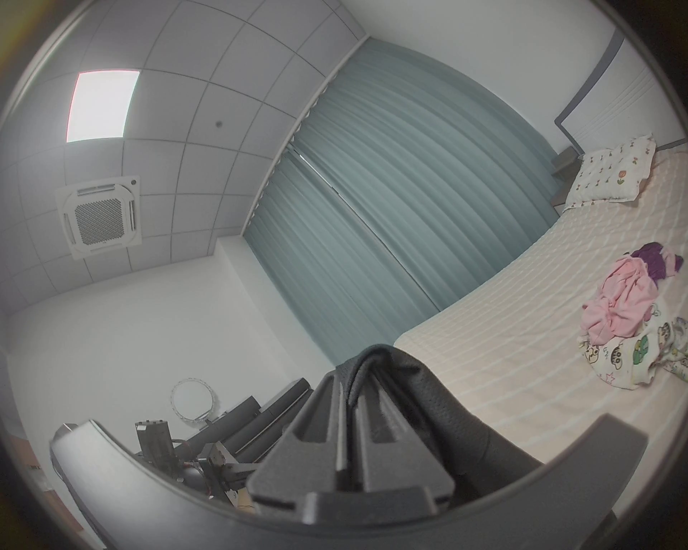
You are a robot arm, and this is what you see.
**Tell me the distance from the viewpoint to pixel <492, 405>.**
0.34 meters

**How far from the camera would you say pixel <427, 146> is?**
1.31 meters

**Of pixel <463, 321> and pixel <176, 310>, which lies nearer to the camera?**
Pixel <463, 321>

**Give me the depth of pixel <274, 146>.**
1.97 meters

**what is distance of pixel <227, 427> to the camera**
1.28 meters

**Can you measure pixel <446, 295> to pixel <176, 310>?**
3.12 meters

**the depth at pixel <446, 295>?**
1.53 meters

